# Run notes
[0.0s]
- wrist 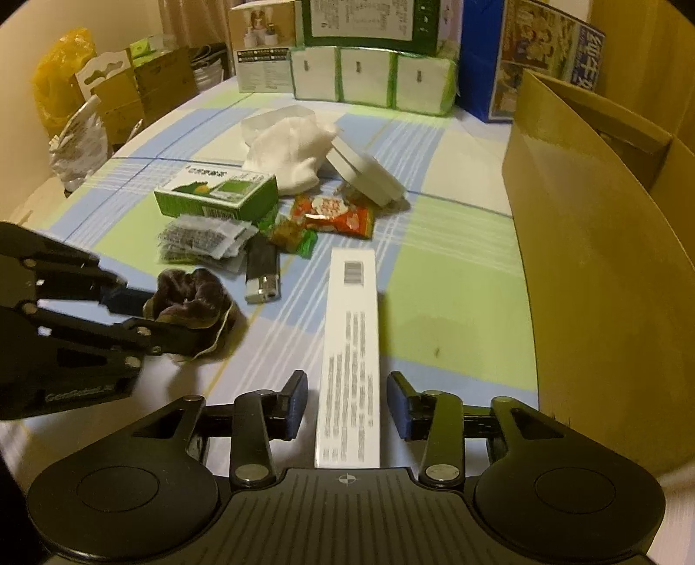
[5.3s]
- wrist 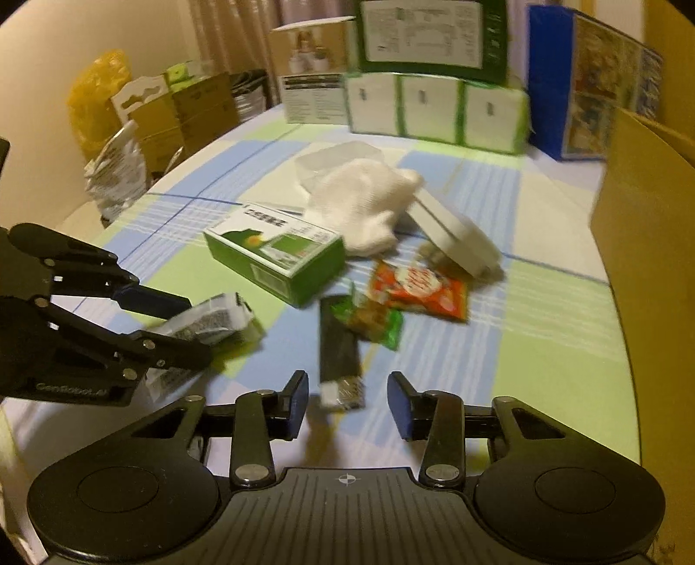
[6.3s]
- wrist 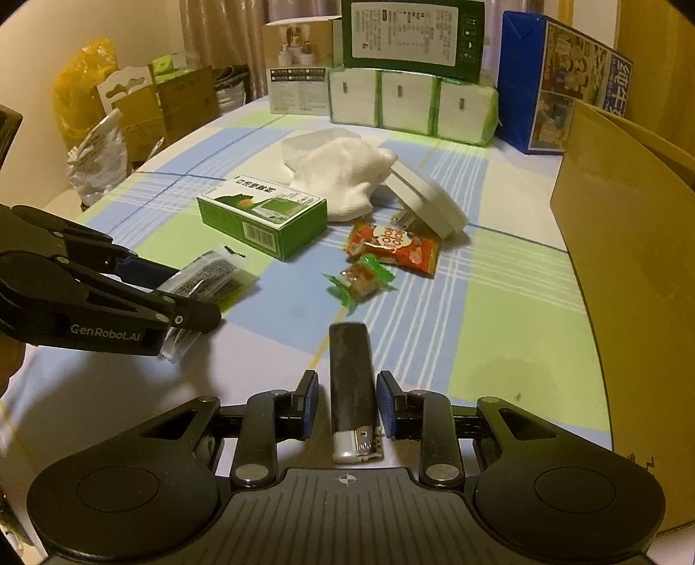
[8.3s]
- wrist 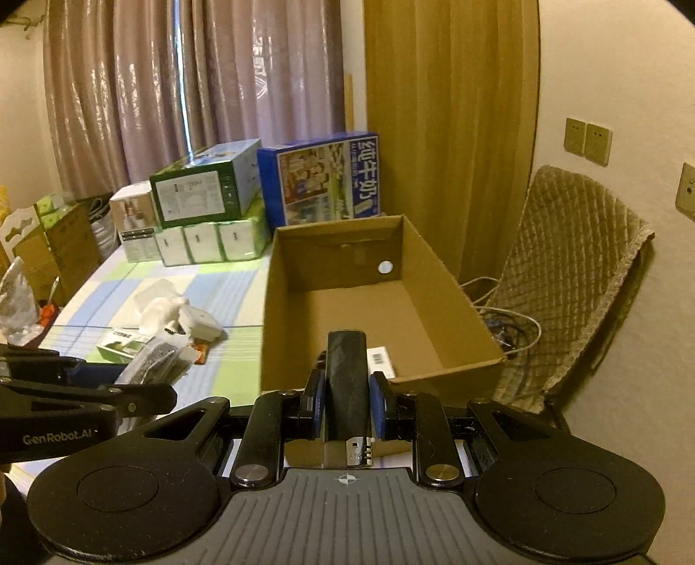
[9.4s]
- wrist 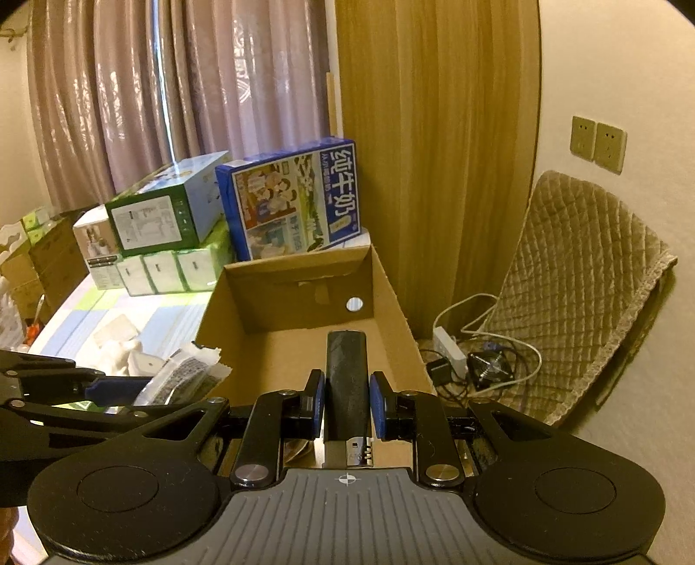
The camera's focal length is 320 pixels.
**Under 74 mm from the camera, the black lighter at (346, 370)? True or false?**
False.

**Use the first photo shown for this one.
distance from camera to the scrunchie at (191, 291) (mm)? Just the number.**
182

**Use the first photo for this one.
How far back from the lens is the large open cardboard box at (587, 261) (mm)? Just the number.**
132

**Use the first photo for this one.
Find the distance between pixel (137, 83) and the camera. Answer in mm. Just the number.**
778

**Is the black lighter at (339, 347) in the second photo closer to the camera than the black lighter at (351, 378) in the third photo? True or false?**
False.

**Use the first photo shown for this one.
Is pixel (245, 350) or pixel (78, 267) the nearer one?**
pixel (78, 267)

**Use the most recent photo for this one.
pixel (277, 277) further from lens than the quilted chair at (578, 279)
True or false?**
False.

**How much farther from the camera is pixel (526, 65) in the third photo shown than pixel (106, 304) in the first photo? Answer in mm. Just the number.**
167

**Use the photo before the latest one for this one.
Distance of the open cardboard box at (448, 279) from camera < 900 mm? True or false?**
True.

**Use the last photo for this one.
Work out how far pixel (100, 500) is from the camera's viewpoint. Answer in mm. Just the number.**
38

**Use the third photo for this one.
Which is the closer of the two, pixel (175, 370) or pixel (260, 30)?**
pixel (175, 370)

